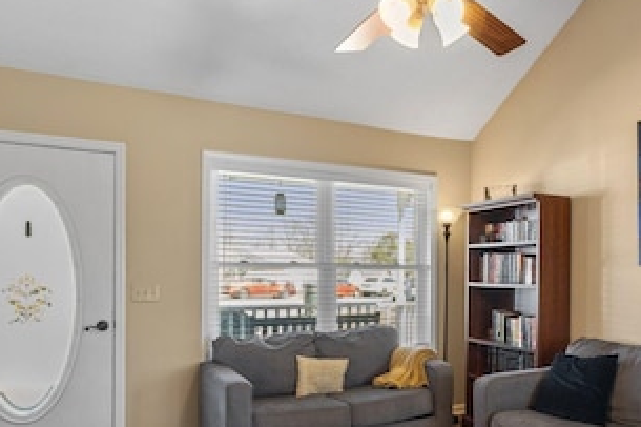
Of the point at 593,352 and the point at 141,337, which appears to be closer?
the point at 593,352

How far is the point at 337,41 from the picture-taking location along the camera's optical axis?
4.07 metres

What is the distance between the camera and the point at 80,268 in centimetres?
410

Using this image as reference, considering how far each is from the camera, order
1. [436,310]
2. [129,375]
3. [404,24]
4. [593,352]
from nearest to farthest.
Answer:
[404,24], [593,352], [129,375], [436,310]

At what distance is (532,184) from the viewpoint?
169 inches

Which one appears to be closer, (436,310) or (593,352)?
(593,352)

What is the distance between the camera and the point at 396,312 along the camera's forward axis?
190 inches

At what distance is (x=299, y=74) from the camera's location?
429 centimetres

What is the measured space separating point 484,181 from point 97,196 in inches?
114

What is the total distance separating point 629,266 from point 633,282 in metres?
0.11

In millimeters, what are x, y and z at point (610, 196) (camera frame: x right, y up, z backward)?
(1870, 121, -3527)

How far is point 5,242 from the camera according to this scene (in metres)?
4.02

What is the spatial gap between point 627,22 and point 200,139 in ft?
9.57

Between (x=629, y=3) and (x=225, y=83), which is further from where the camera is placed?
(x=225, y=83)

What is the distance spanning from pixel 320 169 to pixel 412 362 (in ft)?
5.40

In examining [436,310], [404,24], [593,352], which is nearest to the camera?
[404,24]

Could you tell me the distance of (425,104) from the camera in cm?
465

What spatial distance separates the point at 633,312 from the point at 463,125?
2.27 meters

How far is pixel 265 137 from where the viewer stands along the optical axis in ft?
15.0

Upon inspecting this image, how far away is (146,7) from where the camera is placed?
3.76 meters

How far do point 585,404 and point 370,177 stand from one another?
8.27 ft

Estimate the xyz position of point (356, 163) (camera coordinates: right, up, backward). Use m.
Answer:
(0.32, 0.38, -4.79)

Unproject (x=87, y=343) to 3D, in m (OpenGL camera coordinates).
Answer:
(-1.41, -0.85, -4.06)
